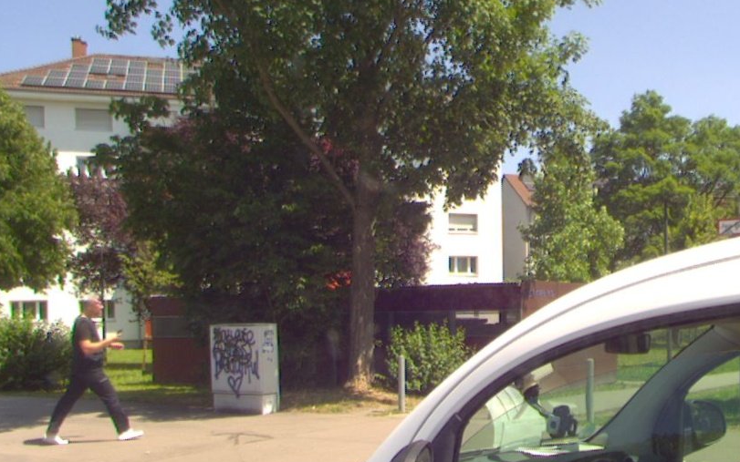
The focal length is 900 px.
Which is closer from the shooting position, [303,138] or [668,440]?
[668,440]

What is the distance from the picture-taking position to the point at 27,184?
32032 millimetres

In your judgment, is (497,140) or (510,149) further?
(510,149)

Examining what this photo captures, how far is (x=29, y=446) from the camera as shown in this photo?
11.2 meters

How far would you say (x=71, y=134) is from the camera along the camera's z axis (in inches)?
2135

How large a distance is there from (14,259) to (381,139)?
18501 millimetres

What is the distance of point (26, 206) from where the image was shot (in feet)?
102

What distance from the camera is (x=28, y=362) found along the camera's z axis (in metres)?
20.4

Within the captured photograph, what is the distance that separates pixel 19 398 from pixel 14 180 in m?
15.3

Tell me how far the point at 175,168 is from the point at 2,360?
23.8 feet

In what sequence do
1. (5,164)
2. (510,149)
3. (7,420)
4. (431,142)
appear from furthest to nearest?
(5,164)
(510,149)
(431,142)
(7,420)

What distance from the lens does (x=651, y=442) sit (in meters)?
3.21

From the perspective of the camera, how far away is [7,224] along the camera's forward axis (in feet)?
100

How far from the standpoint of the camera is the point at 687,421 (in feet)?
10.5

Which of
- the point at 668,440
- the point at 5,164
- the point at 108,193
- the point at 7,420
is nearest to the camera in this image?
the point at 668,440

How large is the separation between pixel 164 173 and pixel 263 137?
209cm

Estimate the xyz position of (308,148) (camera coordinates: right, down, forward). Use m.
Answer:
(-1.03, -1.37, 16.32)

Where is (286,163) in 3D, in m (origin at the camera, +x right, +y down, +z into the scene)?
(-1.40, -1.10, 15.99)

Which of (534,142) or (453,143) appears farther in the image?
(534,142)

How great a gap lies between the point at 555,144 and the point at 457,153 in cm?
438

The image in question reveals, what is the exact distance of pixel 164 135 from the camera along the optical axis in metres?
17.3

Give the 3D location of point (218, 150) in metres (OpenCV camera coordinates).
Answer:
(-2.74, -1.40, 17.27)

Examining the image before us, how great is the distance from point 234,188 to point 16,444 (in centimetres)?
625
